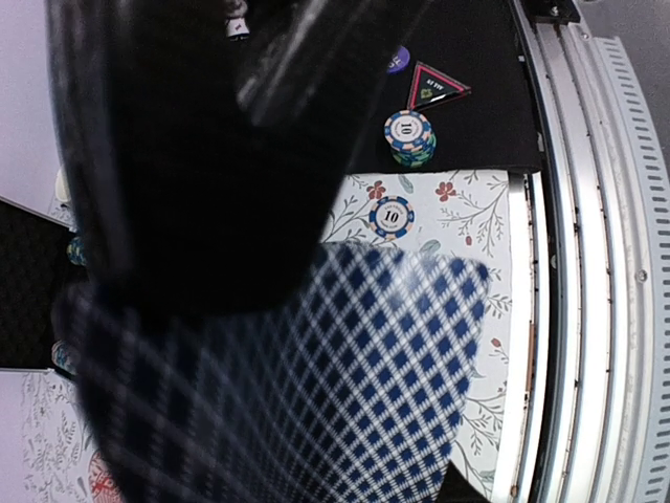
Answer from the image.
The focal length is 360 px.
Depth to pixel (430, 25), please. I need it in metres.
About 0.350 m.
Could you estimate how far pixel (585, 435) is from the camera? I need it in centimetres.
Close to 21.0 cm.
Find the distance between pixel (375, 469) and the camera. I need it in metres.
Its depth is about 0.054 m.
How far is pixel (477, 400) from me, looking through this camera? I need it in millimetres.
249 mm, roughly.
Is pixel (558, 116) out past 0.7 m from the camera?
Nope
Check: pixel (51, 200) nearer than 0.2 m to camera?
Nope
